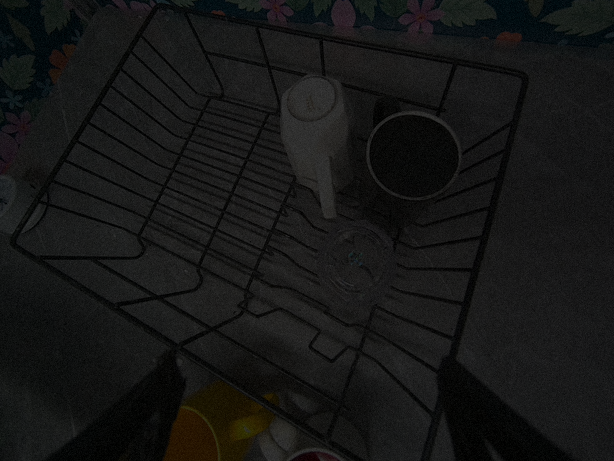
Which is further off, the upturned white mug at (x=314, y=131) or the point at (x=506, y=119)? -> The point at (x=506, y=119).
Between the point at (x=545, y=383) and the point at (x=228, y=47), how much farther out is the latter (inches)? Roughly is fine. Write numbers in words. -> Eight inches.
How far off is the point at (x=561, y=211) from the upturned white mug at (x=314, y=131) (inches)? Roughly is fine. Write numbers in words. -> Twelve inches.
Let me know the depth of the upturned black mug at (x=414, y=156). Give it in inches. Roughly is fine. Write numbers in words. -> Nine inches.
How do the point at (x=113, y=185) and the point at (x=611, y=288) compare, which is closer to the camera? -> The point at (x=611, y=288).
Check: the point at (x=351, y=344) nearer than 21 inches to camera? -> Yep.
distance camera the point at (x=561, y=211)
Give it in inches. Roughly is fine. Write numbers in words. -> Twelve inches.
